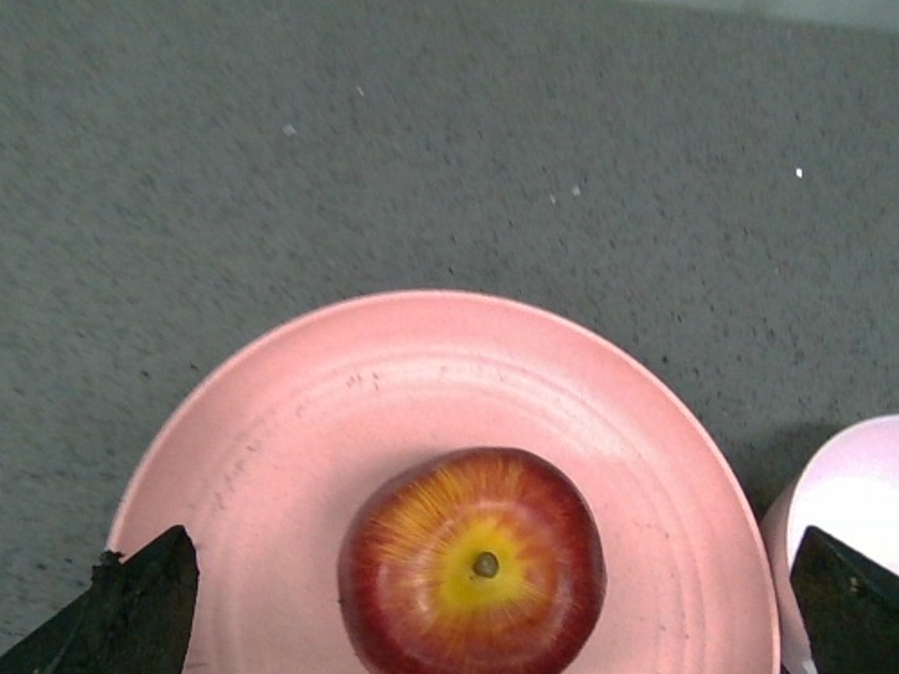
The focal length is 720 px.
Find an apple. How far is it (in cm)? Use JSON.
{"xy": [471, 568], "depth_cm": 19.3}
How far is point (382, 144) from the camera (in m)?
0.35
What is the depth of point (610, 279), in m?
0.33
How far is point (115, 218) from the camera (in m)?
0.31
